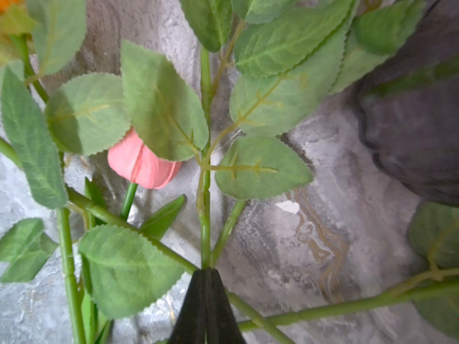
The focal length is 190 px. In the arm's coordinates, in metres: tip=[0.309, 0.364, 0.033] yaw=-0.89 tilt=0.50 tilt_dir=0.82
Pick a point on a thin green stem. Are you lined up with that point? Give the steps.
Thin green stem: at (131, 191)
Where the gripper would land: (210, 266)
Gap right in the image ≈ -0.043 m
Gap up in the image ≈ 0.040 m
Image right, in the arm's axes = (cos(yaw), sin(yaw)) = (cos(-0.89), sin(-0.89)) = (0.629, -0.777)
Image up, in the arm's axes = (-sin(yaw), cos(yaw)) = (0.777, 0.629)
Move = gap right * image right + gap up * image up = -0.043 * (0.629, -0.777) + 0.040 * (0.777, 0.629) = (0.004, 0.059) m
New position = tip + move = (0.309, 0.364) + (0.004, 0.059) = (0.313, 0.423) m
Distance to move = sqrt(0.004^2 + 0.059^2) = 0.059 m
Lined up (within 0.02 m)? 0.059 >= 0.02, so no
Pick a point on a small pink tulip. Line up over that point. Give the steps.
Small pink tulip: at (135, 162)
Where the gripper would land: (210, 266)
Gap right in the image ≈ -0.033 m
Gap up in the image ≈ 0.053 m
Image right, in the arm's axes = (cos(yaw), sin(yaw)) = (cos(-0.89), sin(-0.89)) = (0.629, -0.777)
Image up, in the arm's axes = (-sin(yaw), cos(yaw)) = (0.777, 0.629)
Move = gap right * image right + gap up * image up = -0.033 * (0.629, -0.777) + 0.053 * (0.777, 0.629) = (0.020, 0.059) m
New position = tip + move = (0.309, 0.364) + (0.020, 0.059) = (0.329, 0.423) m
Distance to move = sqrt(0.020^2 + 0.059^2) = 0.062 m
Already lined up (within 0.02 m)? 0.062 >= 0.02, so no
